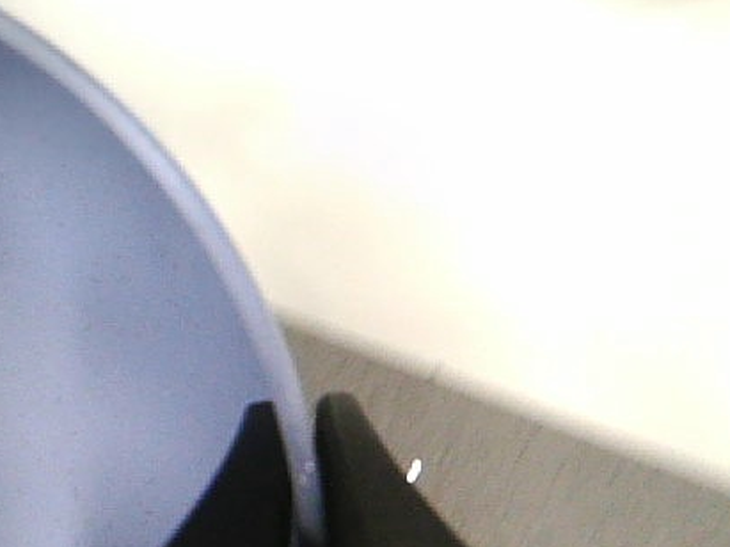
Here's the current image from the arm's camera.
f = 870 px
**The spot at pixel (x=18, y=247) — depth? [inches] Answer in JSON.**
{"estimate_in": 5.8}

**does the spot at pixel (x=73, y=485) exceed 4 inches in distance from the camera
Answer in JSON.**
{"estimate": true}

**Give me the direct distance from the spot at pixel (x=276, y=505) to the spot at pixel (x=519, y=96). [inches] Answer in JSON.**
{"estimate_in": 10.3}

**Pick the nearer of the spot at pixel (x=313, y=254) and the spot at pixel (x=276, y=505). Answer in JSON.**
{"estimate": "spot at pixel (x=276, y=505)"}

